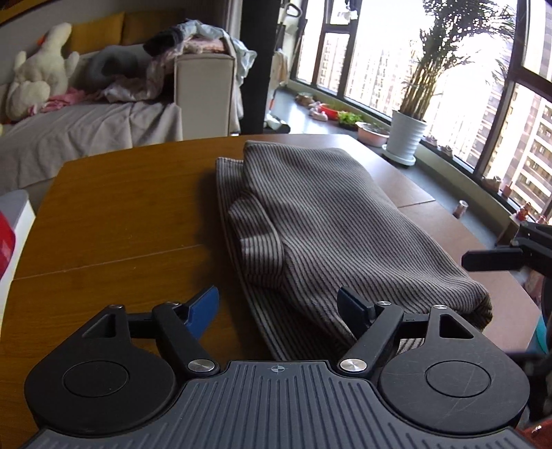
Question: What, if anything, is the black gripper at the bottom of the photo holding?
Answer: The gripper does not appear to be holding anything between its fingers.

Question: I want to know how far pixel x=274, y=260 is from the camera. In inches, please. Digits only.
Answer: 7.2

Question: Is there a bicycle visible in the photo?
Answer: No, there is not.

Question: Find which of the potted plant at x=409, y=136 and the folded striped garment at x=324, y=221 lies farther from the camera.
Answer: potted plant

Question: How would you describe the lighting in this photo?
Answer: The scene is brightly lit by daylight entering through the windows on the right.

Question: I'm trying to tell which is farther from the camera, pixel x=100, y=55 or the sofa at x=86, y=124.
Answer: pixel x=100, y=55

